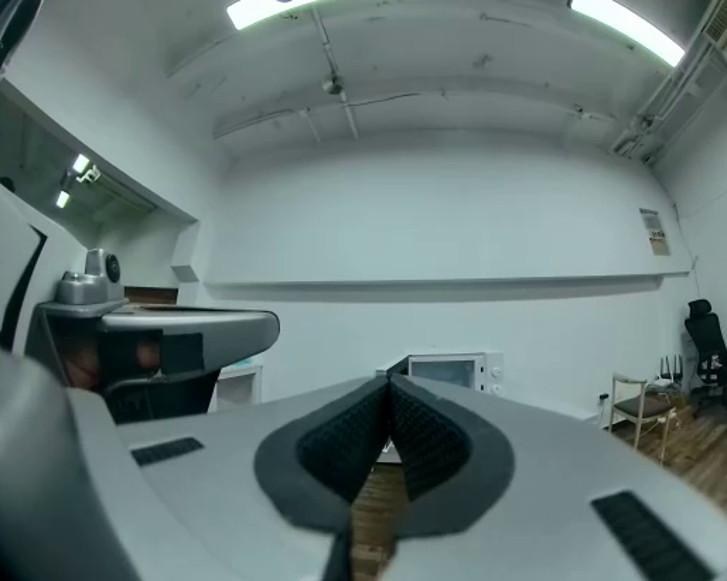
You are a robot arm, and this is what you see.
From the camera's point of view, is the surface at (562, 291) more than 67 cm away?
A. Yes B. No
A
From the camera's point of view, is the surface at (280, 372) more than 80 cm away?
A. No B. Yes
B
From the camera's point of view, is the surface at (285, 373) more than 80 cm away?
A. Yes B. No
A
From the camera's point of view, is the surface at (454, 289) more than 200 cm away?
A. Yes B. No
B
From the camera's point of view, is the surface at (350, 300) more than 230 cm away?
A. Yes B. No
B
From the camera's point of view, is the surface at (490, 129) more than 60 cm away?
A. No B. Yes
B
